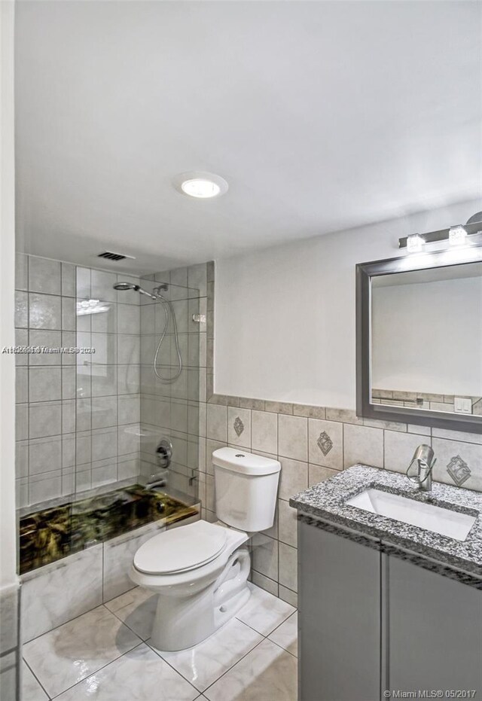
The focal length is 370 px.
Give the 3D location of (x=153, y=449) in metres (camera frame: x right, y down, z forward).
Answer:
(-0.64, 0.72, 2.69)

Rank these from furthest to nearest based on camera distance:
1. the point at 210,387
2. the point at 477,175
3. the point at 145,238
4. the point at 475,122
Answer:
1. the point at 210,387
2. the point at 145,238
3. the point at 477,175
4. the point at 475,122

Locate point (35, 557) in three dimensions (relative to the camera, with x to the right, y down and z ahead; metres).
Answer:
(-1.07, 1.08, 1.93)

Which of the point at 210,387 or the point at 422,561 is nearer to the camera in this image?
the point at 422,561

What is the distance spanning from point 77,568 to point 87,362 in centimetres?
114

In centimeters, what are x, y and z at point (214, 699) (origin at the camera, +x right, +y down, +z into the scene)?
(-11, 148, 157)

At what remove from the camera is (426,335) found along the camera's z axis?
171 centimetres

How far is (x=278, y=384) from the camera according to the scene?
88.4 inches

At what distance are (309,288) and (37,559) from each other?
6.74 feet

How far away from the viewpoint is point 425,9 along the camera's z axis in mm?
706

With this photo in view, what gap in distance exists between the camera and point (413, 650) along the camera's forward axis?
3.84 feet

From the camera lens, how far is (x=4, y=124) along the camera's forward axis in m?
0.45

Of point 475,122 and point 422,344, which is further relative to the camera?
point 422,344

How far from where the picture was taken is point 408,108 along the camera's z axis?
990 millimetres

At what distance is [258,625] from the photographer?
2004mm

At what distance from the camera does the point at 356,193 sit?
59.8 inches

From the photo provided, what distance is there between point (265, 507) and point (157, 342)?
1.34m

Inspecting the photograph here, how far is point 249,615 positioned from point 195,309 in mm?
1941

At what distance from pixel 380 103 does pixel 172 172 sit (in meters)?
0.71

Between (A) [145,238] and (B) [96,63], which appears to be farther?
(A) [145,238]

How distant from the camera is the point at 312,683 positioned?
4.68 feet

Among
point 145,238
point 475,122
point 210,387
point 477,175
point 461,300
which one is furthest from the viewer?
point 210,387

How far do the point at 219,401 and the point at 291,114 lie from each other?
1.88m
